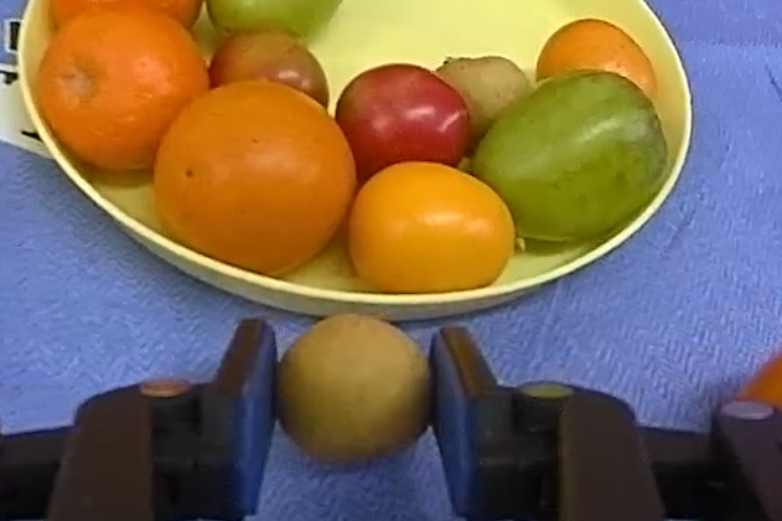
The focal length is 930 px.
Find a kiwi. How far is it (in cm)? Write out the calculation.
Location: (355, 388)
Edges: (353, 314), (353, 463)
Size in pixels = 463 − 314 = 149 px
Actual size ≈ 2.3 cm
Distance = focal length × actual size / size in pixels = 930 × 2.3 / 149 = 14.4 cm
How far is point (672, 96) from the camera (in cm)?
24.5
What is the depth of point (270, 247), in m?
0.186
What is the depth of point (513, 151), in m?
0.207
